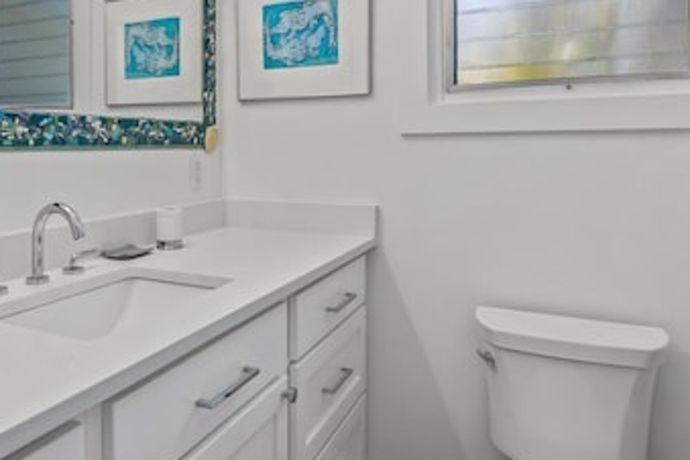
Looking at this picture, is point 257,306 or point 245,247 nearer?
point 257,306

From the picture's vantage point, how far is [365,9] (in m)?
1.75

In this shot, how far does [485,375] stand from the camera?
6.01ft

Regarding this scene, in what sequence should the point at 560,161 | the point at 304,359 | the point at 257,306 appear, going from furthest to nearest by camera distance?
the point at 560,161, the point at 304,359, the point at 257,306

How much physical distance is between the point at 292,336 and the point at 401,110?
0.84m

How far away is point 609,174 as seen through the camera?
165cm

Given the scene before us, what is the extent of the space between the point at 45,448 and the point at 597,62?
1.65 m

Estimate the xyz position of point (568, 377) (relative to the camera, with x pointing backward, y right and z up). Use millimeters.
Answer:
(-1545, 544, -355)

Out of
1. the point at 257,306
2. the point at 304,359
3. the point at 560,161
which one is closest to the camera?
the point at 257,306

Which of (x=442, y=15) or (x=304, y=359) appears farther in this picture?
(x=442, y=15)

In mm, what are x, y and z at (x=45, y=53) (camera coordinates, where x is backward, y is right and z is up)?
(-1248, -748, 436)

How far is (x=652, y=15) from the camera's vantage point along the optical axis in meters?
1.61

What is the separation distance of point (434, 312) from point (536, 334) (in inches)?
14.2

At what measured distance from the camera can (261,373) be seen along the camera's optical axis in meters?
1.16

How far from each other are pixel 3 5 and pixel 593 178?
1.60 meters

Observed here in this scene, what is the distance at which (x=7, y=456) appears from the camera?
0.61 meters

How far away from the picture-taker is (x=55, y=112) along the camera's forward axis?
1.29 metres

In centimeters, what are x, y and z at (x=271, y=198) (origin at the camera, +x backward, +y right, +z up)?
(-199, -27, 12)

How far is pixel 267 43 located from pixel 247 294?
1.13 meters

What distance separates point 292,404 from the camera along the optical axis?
1320mm

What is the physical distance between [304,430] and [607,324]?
0.87 m

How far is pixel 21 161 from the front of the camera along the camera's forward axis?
122 centimetres

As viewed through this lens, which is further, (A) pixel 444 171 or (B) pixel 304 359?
(A) pixel 444 171
